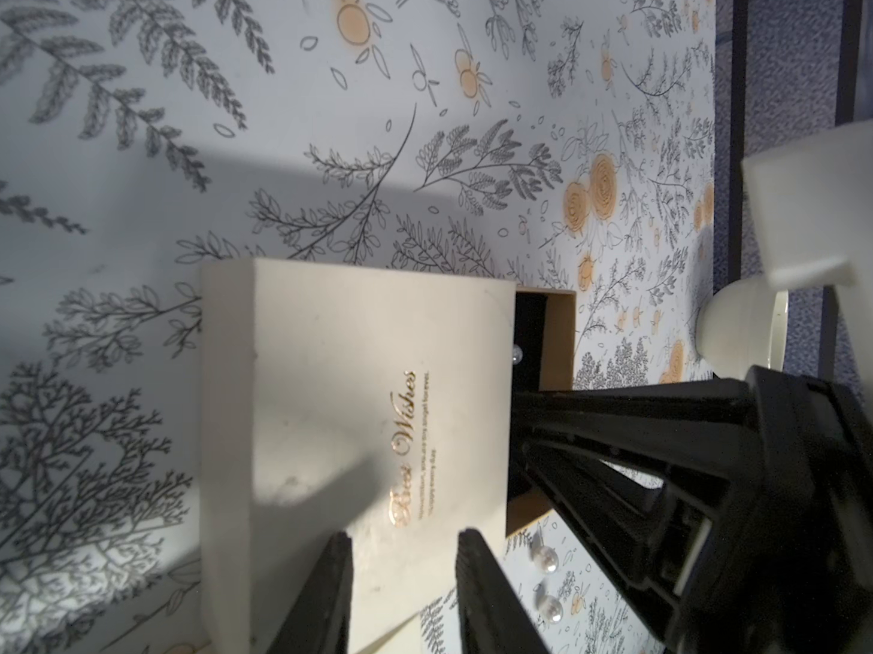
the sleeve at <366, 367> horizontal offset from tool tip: left 0.7 centimeters
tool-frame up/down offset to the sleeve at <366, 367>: up 3.4 centimeters
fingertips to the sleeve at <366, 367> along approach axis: 1.9 centimeters
